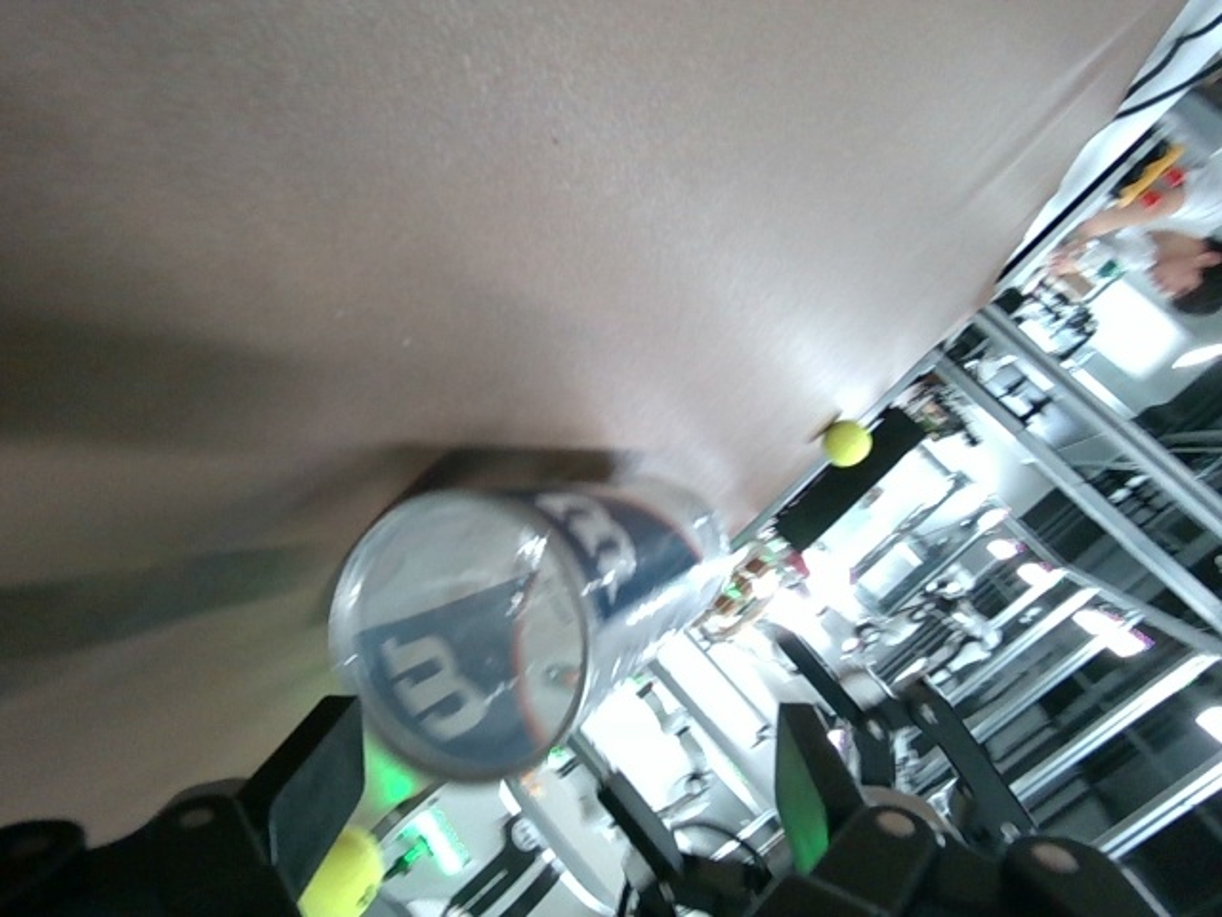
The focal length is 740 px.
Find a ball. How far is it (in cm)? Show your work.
Location: (846, 440)
Endpoints: (823, 444), (871, 444)
Apparent size = 871 − 823 = 48 px
Actual size ≈ 6.9 cm
Distance from the camera = focal length × actual size ÷ apparent size = 740 × 6.9 ÷ 48 = 106.4 cm
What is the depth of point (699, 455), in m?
0.478
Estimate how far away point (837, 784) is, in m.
0.120
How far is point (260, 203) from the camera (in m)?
0.097
